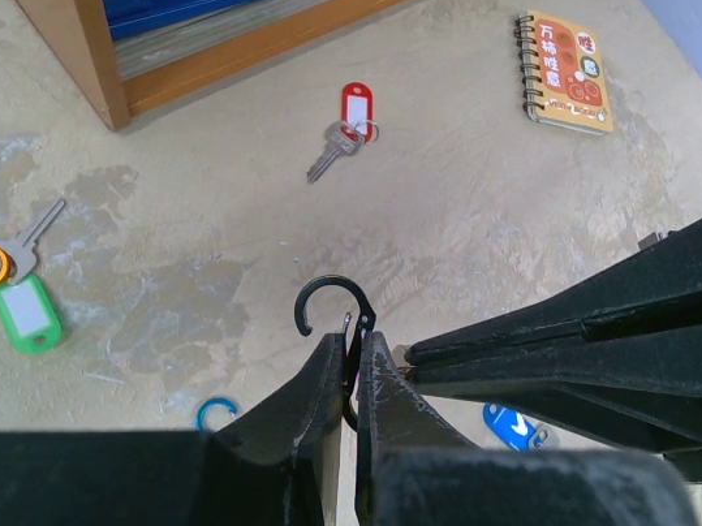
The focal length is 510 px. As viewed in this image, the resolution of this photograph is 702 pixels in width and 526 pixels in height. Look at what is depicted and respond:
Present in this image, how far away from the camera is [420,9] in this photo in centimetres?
40.2

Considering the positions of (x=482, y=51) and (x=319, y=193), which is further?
(x=482, y=51)

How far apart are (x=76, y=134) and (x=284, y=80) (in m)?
0.13

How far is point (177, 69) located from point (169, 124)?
3.4 cm

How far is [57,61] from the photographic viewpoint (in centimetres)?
31.2

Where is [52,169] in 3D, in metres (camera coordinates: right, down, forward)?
(-0.168, -0.053, 0.295)

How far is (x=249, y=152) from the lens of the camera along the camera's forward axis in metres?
0.33

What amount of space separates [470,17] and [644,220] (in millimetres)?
225

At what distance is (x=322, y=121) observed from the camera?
351 mm

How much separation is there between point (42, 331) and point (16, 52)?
17.0 centimetres

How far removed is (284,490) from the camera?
4.6 centimetres

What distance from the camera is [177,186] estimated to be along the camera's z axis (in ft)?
1.02

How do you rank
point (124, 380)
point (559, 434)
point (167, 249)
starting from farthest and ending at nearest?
point (559, 434) → point (167, 249) → point (124, 380)

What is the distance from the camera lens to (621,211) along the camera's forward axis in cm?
40.6

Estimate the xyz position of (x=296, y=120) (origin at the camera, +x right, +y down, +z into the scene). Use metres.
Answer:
(-0.037, -0.097, 0.346)

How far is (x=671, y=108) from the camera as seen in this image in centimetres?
45.8

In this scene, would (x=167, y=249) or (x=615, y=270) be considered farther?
(x=167, y=249)

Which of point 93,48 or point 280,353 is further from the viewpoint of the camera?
point 280,353

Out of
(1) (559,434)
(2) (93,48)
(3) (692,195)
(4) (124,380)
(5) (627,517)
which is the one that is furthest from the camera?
(3) (692,195)

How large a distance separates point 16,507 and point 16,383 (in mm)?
279

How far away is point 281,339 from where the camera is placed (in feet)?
1.00

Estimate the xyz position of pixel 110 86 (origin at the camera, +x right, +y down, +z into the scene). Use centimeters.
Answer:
(-12.0, -8.8, 25.7)

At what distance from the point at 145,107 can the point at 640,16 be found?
474 mm
